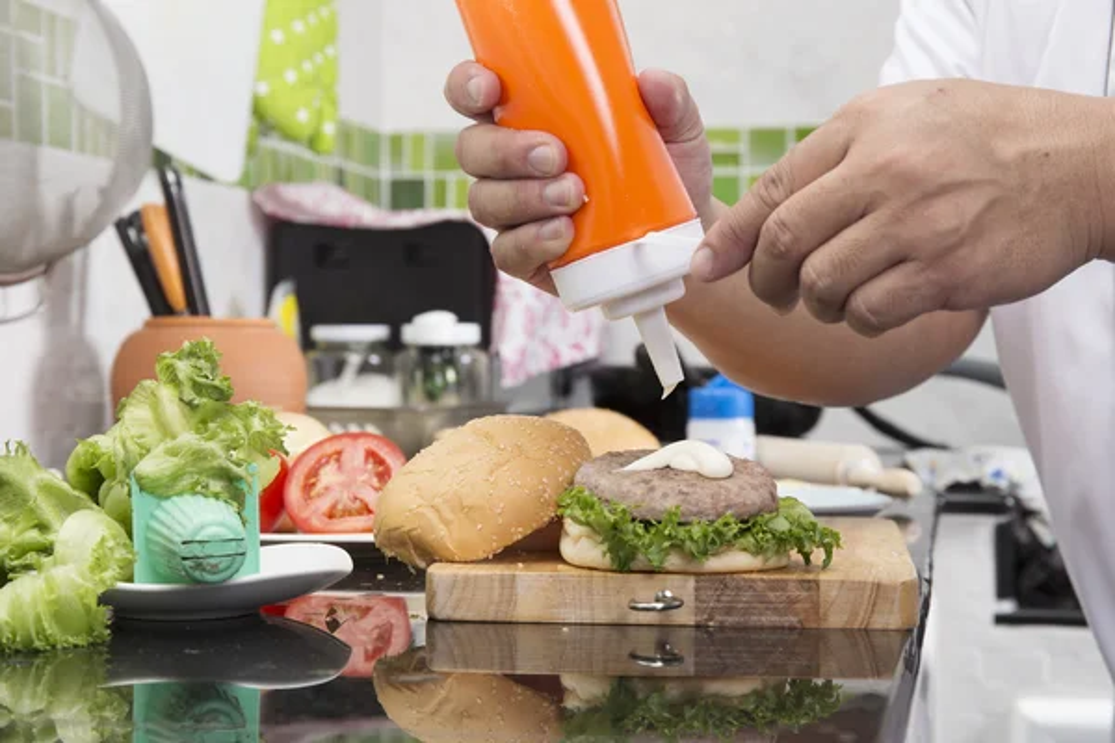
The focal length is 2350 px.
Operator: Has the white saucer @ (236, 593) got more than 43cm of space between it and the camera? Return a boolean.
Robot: True
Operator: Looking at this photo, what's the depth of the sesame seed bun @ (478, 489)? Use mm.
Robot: 1129
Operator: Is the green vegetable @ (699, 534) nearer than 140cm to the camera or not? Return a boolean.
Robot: True
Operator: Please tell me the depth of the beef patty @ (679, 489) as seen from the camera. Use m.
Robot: 1.084
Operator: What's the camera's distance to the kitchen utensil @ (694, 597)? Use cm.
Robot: 106.9
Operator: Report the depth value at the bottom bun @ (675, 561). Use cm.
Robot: 107.8
